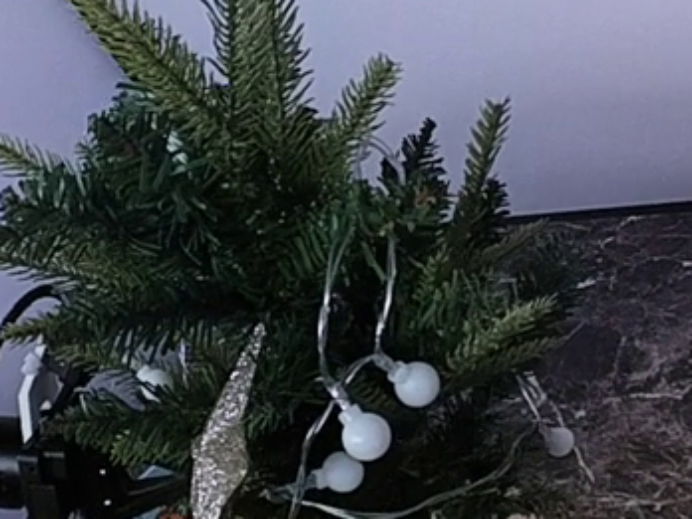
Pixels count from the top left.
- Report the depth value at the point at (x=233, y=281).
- 0.241 meters
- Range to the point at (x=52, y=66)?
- 0.817 meters
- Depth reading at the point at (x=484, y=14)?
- 0.586 meters
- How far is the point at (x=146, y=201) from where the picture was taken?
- 0.226 meters
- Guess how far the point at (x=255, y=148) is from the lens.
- 0.236 meters
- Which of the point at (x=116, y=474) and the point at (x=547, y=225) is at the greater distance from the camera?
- The point at (x=547, y=225)
